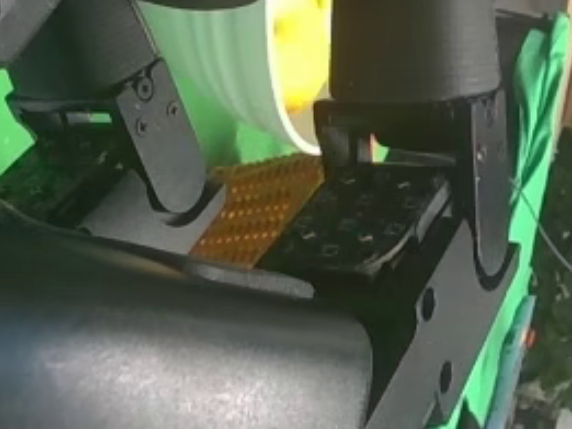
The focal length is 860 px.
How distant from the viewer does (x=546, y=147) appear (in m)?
1.307

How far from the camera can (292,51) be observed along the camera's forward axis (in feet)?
1.165

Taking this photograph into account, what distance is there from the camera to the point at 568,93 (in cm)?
250.3

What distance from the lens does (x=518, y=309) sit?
1.773 metres
